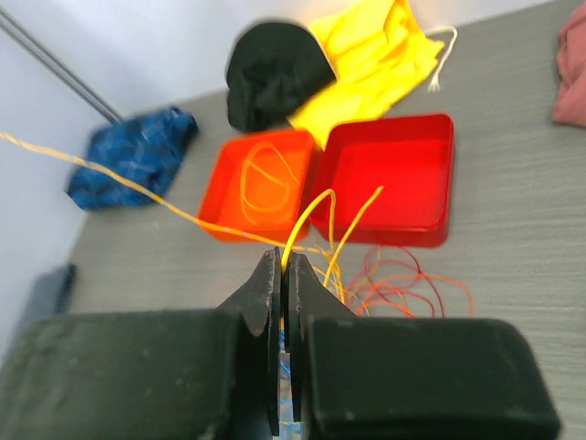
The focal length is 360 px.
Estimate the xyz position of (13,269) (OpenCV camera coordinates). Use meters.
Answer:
(-0.606, 0.108, 0.765)

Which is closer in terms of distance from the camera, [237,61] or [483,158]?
[483,158]

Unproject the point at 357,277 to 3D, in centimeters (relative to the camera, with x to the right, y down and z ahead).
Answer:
(8.7, 7.9, 49.5)

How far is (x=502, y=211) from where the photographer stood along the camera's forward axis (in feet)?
1.50

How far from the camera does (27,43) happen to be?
0.80 metres

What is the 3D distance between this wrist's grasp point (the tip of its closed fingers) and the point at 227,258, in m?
0.47

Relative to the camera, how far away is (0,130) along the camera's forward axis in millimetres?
757

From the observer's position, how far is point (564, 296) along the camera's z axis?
0.39 metres

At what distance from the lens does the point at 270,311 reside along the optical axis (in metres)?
0.09

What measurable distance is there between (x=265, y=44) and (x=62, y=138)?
572 millimetres

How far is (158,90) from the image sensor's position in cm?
90.3

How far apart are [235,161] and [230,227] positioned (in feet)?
0.47

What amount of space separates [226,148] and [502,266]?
0.48 meters

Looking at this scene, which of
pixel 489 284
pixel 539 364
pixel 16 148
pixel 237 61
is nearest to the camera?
pixel 539 364

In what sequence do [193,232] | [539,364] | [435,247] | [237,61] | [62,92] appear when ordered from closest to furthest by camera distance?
[539,364] < [435,247] < [193,232] < [237,61] < [62,92]

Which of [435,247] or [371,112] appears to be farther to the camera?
[371,112]

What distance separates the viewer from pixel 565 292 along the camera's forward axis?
1.276 ft

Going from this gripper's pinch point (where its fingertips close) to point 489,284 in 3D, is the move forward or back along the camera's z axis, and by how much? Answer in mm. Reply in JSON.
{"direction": "forward", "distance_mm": 274}

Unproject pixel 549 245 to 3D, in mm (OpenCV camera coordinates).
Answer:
(300, 30, 417)

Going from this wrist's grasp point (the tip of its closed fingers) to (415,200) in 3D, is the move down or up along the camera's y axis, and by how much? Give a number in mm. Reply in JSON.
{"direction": "up", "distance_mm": 46}

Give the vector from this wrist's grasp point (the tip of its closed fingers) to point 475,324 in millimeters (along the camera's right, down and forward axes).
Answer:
(20, -8, -115)

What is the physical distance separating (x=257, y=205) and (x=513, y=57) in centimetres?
47.9

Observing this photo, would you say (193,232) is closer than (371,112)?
No

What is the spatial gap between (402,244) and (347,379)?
476 mm

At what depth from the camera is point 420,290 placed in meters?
0.45

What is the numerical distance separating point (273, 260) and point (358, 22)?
0.60 meters

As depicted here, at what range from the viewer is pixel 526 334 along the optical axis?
1.264ft
